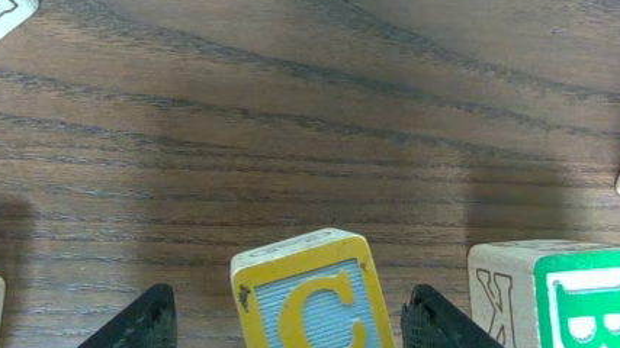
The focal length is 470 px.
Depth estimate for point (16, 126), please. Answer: 0.118 m.
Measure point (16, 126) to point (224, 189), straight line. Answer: 0.057 m.
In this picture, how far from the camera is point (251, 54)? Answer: 0.130 m.
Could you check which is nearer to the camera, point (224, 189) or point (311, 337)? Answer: Point (311, 337).
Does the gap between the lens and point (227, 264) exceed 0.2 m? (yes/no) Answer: No.
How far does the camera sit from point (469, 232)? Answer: 0.138 m.
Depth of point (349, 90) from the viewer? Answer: 0.134 m.
